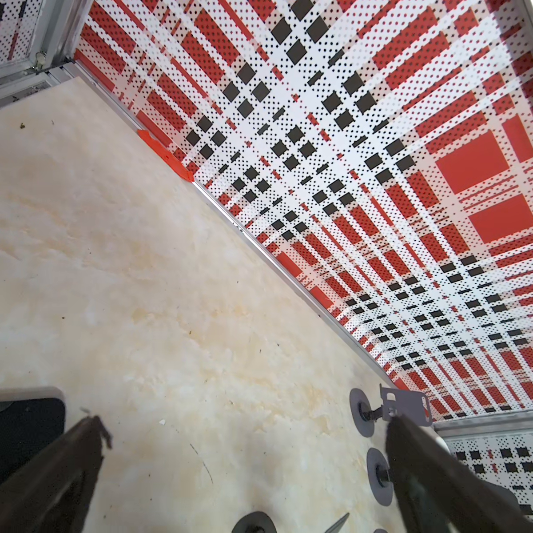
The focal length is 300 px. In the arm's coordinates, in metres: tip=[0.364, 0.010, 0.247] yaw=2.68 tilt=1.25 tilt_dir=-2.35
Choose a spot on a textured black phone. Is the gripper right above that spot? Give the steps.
Textured black phone: at (2, 431)
Spot straight below the gripper: (31, 484)
Error right in the picture ~ -0.032 m
Error up in the picture ~ 0.029 m
Picture right, in the arm's axes = (cos(yaw), sin(yaw)) = (cos(2.68), sin(2.68)) = (-0.895, 0.445)
Picture up, in the arm's axes = (-sin(yaw), cos(yaw)) = (-0.445, -0.895)
Move = error right * picture right + error up * picture up = -0.032 * (-0.895, 0.445) + 0.029 * (-0.445, -0.895) = (0.016, -0.040) m
Goal = tip + move = (0.364, 0.010) + (0.016, -0.040) = (0.380, -0.030) m
Distance to move = sqrt(0.016**2 + (-0.040)**2) = 0.043 m
Lined up (within 0.02 m)? 0.043 >= 0.02, so no
